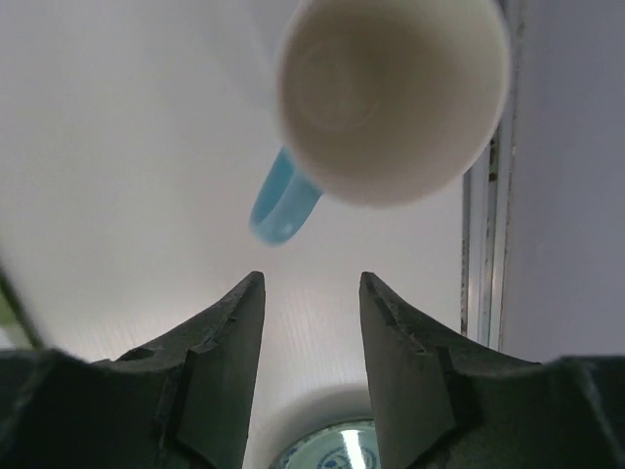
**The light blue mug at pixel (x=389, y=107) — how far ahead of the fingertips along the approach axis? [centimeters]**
10.7 centimeters

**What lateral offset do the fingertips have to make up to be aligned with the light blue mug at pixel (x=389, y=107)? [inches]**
Right by 1.7 inches

